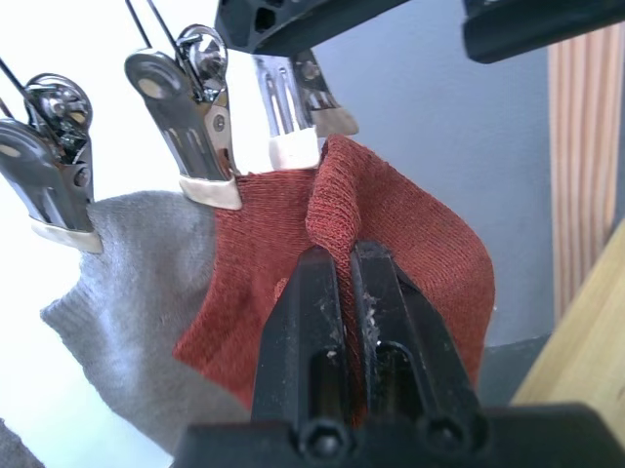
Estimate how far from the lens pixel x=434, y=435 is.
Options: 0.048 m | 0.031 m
0.048 m
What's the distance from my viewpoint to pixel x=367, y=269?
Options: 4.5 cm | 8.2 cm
8.2 cm
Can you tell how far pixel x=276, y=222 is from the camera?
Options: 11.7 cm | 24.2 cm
11.7 cm
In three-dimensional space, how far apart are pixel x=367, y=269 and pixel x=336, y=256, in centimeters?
1.2 cm.
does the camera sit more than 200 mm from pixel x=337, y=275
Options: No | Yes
No
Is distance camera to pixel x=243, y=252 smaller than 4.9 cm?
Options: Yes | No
No
